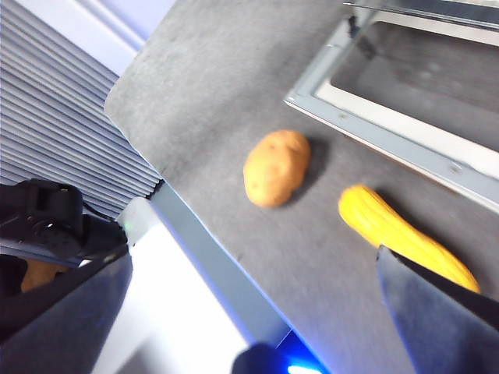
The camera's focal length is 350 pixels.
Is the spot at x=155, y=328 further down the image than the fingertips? yes
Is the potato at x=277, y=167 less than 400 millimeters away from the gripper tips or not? yes
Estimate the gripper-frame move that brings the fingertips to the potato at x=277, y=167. 23 millimeters right, 43 millimeters down and 236 millimeters forward
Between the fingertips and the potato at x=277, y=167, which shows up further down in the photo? the fingertips
